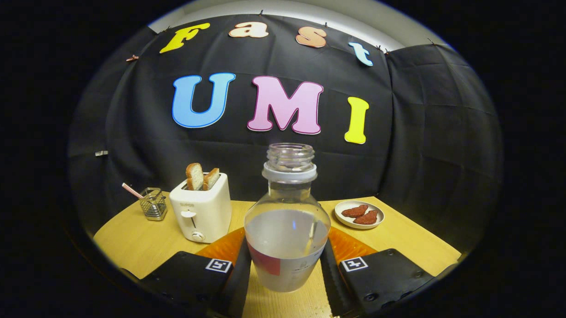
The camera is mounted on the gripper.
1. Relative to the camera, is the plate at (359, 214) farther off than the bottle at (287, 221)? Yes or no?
yes
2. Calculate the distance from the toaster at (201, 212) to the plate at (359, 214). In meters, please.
0.491 m
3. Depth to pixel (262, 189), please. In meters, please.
0.674 m
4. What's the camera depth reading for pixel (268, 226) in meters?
0.086 m
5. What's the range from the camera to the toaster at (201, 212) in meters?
0.274 m
